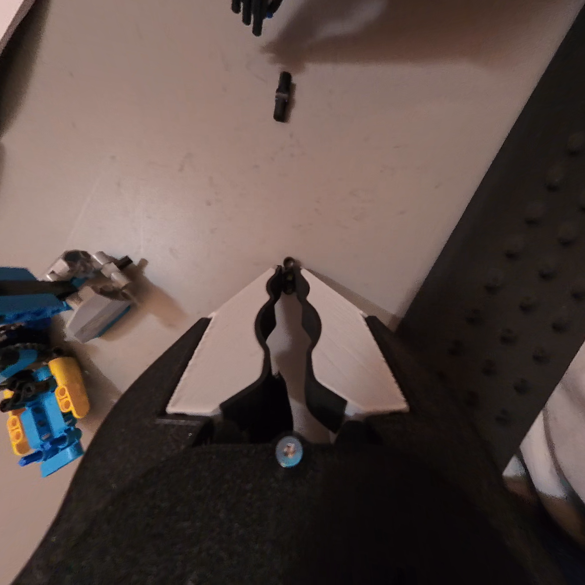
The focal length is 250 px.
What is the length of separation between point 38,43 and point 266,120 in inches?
5.52

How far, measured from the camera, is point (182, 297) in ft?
0.521

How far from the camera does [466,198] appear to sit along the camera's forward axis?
158 millimetres

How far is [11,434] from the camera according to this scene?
140 mm

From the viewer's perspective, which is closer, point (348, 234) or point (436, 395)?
point (436, 395)

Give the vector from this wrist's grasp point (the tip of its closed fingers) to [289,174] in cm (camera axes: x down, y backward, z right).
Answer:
(-6.0, -0.2, -0.2)

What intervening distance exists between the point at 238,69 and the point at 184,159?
63mm

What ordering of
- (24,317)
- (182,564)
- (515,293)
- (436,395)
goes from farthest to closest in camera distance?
(515,293)
(24,317)
(436,395)
(182,564)

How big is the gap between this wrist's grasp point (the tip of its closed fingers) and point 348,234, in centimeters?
4.3

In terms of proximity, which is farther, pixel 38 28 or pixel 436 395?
pixel 38 28

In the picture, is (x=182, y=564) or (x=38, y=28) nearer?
(x=182, y=564)

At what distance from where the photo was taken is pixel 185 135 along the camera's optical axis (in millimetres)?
151

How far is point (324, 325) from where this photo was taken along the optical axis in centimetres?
9.1

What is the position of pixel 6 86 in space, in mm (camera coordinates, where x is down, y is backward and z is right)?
(-123, -147, -171)

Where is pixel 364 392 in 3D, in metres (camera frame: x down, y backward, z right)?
(0.028, -0.068, 0.020)

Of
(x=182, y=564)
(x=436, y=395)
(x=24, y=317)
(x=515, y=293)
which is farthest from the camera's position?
(x=515, y=293)

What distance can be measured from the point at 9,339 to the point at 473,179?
293 millimetres

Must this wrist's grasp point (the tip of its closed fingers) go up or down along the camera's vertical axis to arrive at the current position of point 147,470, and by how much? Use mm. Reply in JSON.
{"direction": "down", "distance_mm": 52}

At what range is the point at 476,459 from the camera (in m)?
0.054

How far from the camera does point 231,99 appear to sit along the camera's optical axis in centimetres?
15.0

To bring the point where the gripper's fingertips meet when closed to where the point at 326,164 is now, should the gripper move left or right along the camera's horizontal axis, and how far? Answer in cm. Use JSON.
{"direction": "right", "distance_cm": 2.1}

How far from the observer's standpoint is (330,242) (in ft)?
0.519

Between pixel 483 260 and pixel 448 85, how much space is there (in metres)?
0.111

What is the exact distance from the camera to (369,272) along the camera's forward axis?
160mm

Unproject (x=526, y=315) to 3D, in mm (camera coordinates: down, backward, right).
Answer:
(14, -143, 136)

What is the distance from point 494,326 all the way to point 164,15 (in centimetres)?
26.8

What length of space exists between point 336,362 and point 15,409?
0.187m
